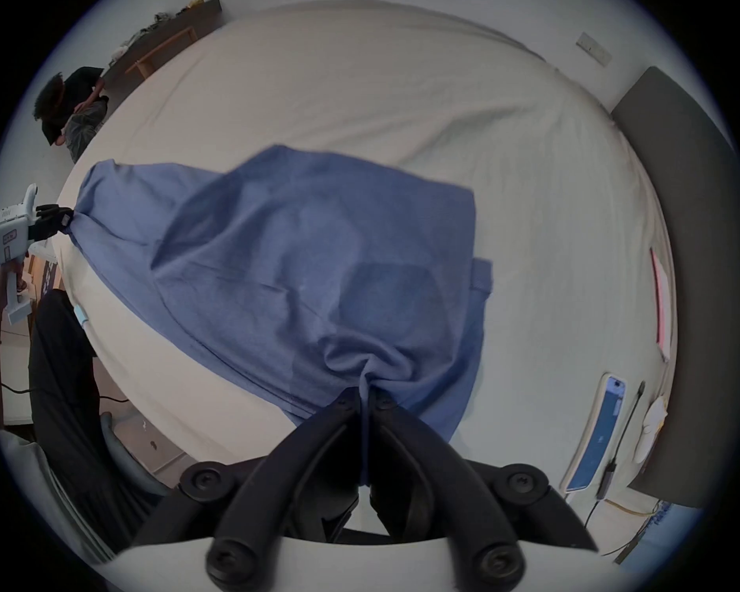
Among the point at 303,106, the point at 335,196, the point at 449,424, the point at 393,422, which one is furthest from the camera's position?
the point at 303,106

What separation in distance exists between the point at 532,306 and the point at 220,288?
0.871 ft

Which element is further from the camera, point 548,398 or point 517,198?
point 517,198

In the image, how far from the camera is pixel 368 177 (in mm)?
171

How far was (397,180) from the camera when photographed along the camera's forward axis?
0.17 metres

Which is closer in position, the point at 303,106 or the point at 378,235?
the point at 378,235

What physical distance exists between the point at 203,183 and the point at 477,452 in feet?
1.17

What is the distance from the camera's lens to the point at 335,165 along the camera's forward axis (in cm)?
17.1

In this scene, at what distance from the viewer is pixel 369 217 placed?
16.4 cm

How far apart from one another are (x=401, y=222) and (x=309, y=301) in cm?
9.1

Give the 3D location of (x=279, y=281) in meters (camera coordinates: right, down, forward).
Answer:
(-0.067, -0.011, 0.156)

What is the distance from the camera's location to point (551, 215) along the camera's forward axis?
180mm

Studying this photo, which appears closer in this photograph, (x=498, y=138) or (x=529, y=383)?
(x=529, y=383)

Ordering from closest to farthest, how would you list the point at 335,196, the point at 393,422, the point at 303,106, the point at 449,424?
the point at 393,422 < the point at 449,424 < the point at 335,196 < the point at 303,106

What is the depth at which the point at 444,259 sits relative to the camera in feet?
0.53

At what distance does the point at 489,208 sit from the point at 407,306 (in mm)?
122

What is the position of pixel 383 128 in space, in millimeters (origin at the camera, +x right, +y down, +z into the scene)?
(14, -168, 184)

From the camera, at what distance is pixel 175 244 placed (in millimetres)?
159

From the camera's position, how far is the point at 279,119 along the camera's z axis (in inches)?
7.20

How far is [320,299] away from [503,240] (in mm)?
162

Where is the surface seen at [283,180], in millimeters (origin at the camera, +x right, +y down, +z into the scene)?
(-74, -99, 166)

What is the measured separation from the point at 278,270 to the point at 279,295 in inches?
0.73

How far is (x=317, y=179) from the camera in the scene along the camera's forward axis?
0.17 m
